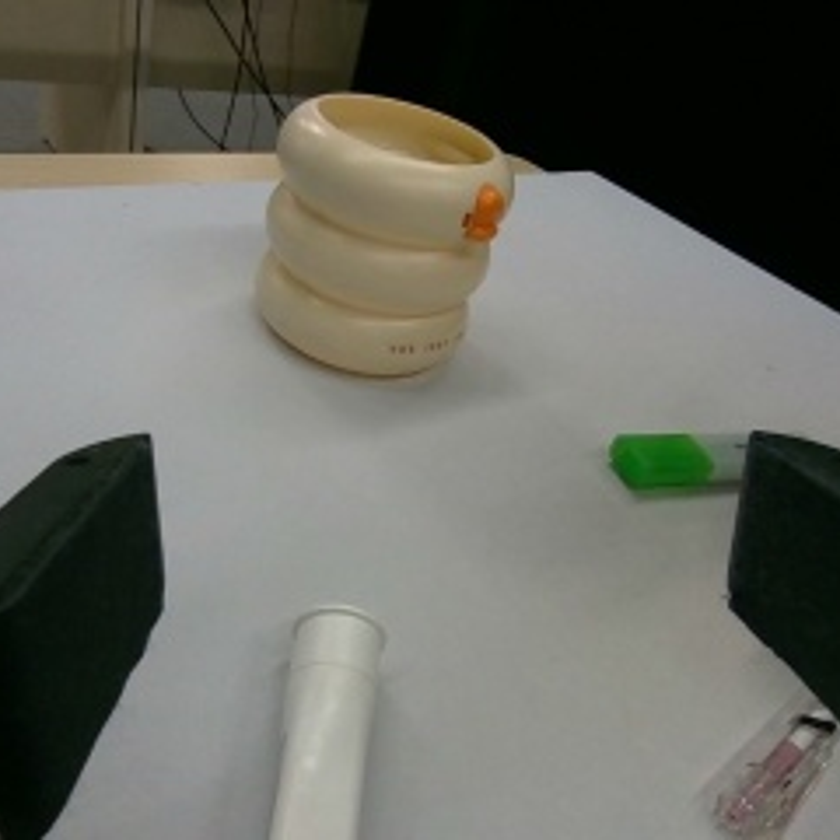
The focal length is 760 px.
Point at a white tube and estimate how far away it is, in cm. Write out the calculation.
Position in the image: (327, 722)
Opposite edges: (284, 719), (374, 731)
Span in pixels = sqrt((374 - 284)^2 + (731 - 719)^2) = 91 px
Actual span ≈ 2.3 cm
Distance from the camera = focal length * actual span / span in pixels = 760 * 2.3 / 91 = 19.2 cm
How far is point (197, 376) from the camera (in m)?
0.315
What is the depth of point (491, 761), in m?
0.210
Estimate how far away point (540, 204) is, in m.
0.603
